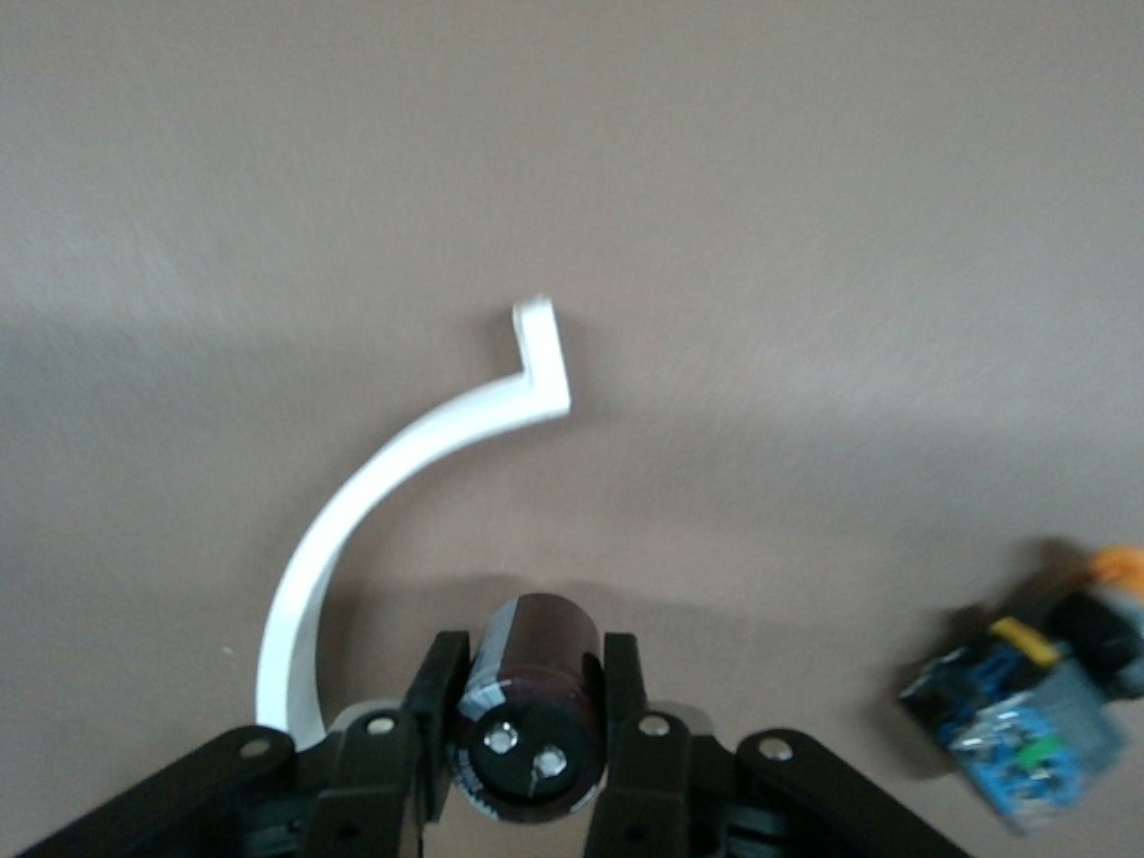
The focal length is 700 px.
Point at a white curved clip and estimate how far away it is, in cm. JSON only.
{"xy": [347, 504], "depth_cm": 15.7}
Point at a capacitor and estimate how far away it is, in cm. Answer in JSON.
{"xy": [526, 706], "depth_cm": 13.1}
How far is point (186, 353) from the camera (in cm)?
17.5
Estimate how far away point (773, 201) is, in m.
0.187
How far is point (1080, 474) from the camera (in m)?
0.204
